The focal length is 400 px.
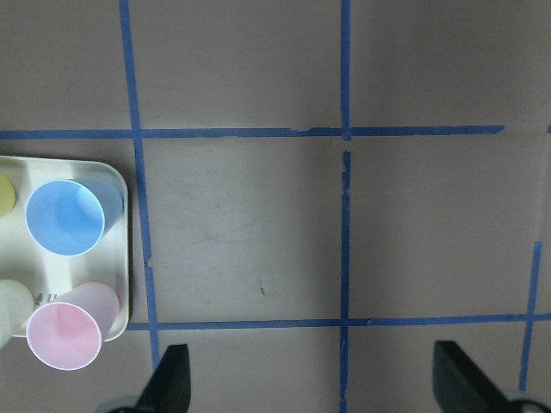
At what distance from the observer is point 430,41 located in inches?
17.45

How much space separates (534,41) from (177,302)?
514 millimetres

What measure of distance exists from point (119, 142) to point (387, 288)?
1.199 ft

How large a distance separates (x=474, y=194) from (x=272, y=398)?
0.363 meters

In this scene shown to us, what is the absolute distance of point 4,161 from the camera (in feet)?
1.480

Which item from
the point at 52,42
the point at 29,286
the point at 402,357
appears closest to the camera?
the point at 52,42

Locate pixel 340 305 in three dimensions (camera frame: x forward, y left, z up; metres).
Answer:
(0.500, -0.078, -0.121)

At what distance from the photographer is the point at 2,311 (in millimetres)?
420

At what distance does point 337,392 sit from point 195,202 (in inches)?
12.15

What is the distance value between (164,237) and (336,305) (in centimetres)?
22.7

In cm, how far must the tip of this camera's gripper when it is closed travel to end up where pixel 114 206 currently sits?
32.9

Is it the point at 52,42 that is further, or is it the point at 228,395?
the point at 228,395

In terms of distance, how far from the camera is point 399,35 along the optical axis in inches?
17.37

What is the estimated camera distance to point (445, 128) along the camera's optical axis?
1.516ft

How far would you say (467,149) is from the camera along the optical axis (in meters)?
0.467

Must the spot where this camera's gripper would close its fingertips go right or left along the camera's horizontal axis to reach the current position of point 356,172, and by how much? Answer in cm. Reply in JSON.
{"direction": "right", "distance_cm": 8.0}

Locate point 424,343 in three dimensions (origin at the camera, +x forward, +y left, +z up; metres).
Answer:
(0.514, -0.188, -0.175)

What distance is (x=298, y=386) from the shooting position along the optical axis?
1.707 feet

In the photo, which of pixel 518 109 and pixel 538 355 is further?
pixel 538 355

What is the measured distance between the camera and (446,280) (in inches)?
19.61

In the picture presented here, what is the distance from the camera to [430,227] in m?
0.484

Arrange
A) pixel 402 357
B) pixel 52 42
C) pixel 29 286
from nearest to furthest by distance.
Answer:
pixel 52 42 → pixel 29 286 → pixel 402 357

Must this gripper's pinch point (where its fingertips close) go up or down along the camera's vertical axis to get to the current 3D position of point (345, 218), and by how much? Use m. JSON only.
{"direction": "up", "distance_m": 0.044}

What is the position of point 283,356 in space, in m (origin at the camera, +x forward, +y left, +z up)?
(0.512, -0.007, -0.190)

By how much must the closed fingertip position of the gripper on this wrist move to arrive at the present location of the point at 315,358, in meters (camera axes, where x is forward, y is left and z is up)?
(0.353, -0.036, -0.136)

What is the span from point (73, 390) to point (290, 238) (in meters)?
0.342

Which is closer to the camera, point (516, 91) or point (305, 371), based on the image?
point (516, 91)
